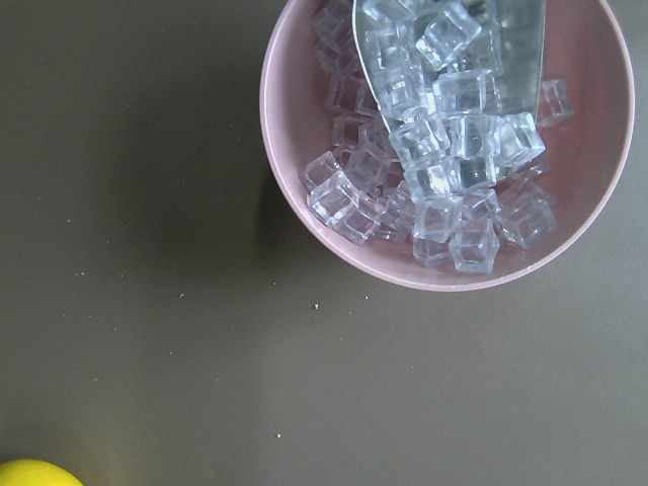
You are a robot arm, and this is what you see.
Q: Which is farther from the spot the photo was taken from, the surface at x=265, y=431 or the surface at x=289, y=15? Answer in JSON.
A: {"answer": "surface at x=265, y=431"}
Q: Which of the two, the surface at x=124, y=126 or the surface at x=461, y=205, is further from the camera? Answer in JSON.
A: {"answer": "surface at x=124, y=126"}
Q: What's the depth of the surface at x=129, y=467 in this frame (centimetres)? Answer in JSON.
A: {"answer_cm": 34.5}
Q: What distance is the surface at x=43, y=195 from the camera at (centimetres)? Answer in JSON.
A: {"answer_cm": 33.8}
Q: Is the surface at x=459, y=405 less than 20 centimeters from the camera? Answer in JSON.
A: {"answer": false}
Q: What distance is there between the surface at x=43, y=195 and the surface at x=129, y=467 (centimetres)? Answer in JSON.
A: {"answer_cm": 20.8}
Q: Tell me the distance between the surface at x=461, y=205 and the surface at x=265, y=431. Use centimetres. Answer in JSON.
A: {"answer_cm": 21.7}
